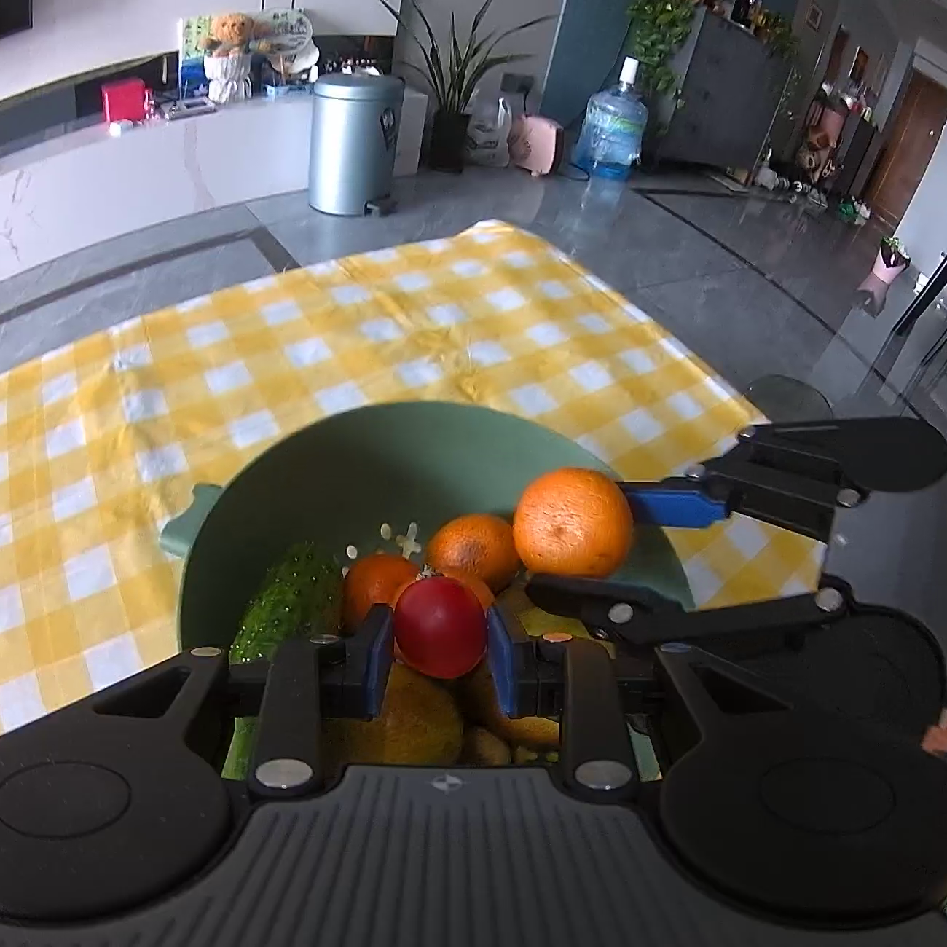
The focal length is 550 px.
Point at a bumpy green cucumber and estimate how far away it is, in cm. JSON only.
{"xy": [285, 601], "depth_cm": 18.0}
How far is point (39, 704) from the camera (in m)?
0.196
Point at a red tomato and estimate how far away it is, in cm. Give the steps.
Pixel: (441, 627)
Opposite edges: (439, 575), (439, 680)
Apparent size = 680 - 575 = 105 px
True size ≈ 2.9 cm
Distance = focal length × true size / apparent size = 550 × 2.9 / 105 = 15.2 cm
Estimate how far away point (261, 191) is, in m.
1.388
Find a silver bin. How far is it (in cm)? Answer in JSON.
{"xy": [356, 143], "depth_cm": 122.3}
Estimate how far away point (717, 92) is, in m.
1.960
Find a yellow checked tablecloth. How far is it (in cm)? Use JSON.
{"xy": [79, 452], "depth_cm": 29.1}
